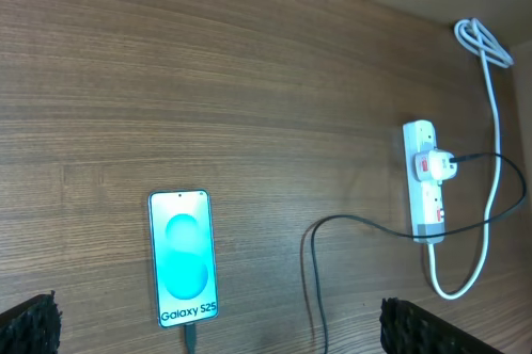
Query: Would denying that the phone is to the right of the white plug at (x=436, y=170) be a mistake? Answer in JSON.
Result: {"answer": "no"}
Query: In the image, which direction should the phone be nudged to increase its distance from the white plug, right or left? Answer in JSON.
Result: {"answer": "left"}
